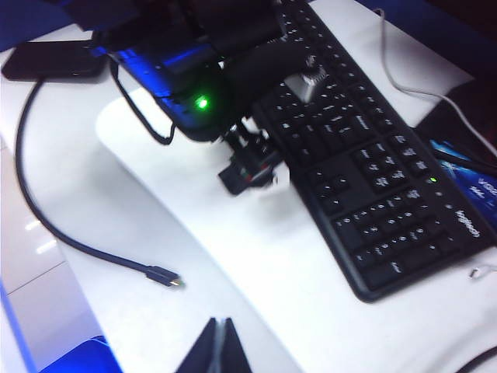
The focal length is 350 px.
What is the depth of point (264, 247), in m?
0.373
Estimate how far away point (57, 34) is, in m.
0.618
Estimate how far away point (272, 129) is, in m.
0.428
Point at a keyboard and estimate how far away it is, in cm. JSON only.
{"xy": [396, 221], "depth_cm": 35.6}
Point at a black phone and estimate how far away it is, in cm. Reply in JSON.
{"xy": [35, 60], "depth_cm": 55.6}
